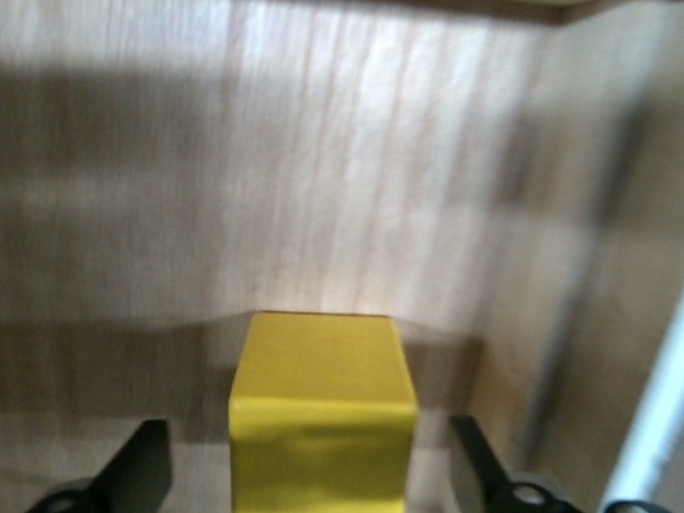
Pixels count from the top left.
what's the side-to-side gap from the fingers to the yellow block Right: 5 mm.
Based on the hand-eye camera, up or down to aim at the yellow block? Up.
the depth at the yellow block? 131 mm.
